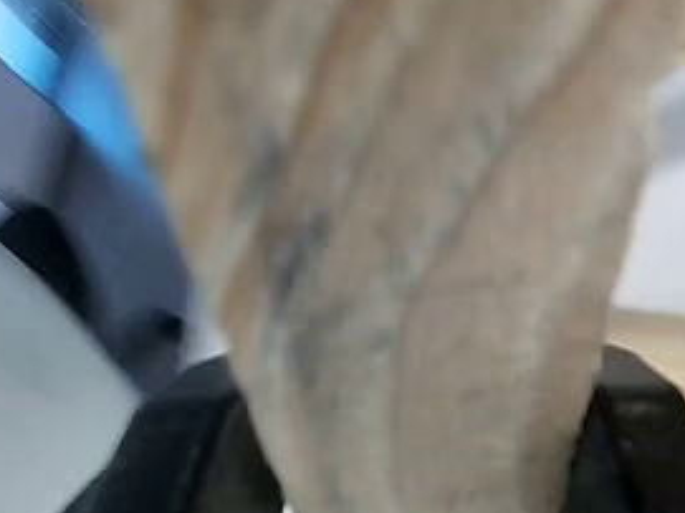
In camera coordinates, pixel (506,423) has a depth of 68 mm.
The camera is separated from pixel (400,122) by 54 mm.
The direct distance between pixel (572,395) and pixel (645,375) works out to 10 mm.
Seen from the camera, pixel (572,395) lies at a depth of 66 mm.
The camera is separated from pixel (246,360) by 63 mm.
